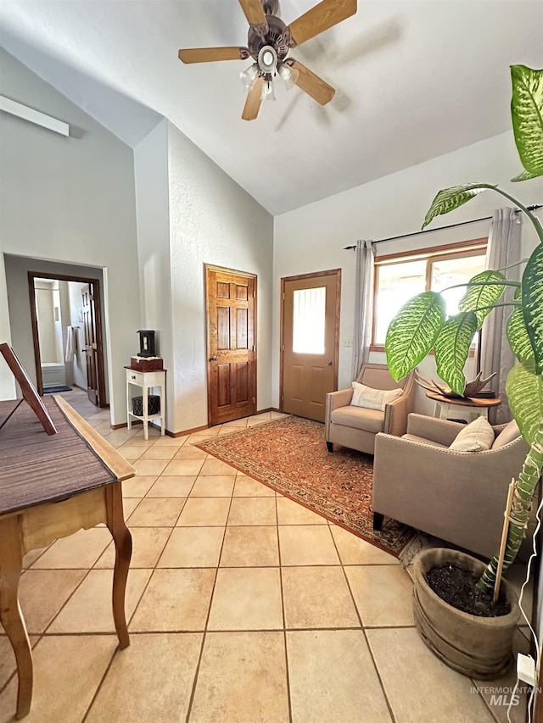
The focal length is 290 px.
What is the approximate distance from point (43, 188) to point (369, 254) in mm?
3553

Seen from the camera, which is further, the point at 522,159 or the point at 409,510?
the point at 409,510

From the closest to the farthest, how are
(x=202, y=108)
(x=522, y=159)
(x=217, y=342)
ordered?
(x=522, y=159) < (x=202, y=108) < (x=217, y=342)

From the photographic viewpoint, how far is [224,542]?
1.73 metres

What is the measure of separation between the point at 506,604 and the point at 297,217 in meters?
4.24

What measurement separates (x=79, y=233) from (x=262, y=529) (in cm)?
360

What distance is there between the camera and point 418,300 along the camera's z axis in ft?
2.81

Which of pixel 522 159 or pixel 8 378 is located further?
pixel 8 378

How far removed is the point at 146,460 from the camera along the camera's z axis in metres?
2.81

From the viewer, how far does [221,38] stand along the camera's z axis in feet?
7.37

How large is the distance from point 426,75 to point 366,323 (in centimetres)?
209

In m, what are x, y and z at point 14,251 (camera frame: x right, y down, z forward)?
(-2.57, -1.11, 2.89)

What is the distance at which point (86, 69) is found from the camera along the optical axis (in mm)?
2738

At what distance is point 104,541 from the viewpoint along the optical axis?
1.75 m

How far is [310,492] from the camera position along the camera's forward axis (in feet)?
7.43

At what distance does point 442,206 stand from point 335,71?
2.24 meters

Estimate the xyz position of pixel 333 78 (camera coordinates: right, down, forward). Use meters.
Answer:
(0.51, -2.29, 2.33)

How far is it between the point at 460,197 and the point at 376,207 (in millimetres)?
2768

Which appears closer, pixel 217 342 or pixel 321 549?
pixel 321 549

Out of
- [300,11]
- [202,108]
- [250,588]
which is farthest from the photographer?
[202,108]

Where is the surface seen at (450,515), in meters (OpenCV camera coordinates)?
(0.92, 0.79, 1.48)

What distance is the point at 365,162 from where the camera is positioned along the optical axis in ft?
10.1

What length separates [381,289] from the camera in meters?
3.49
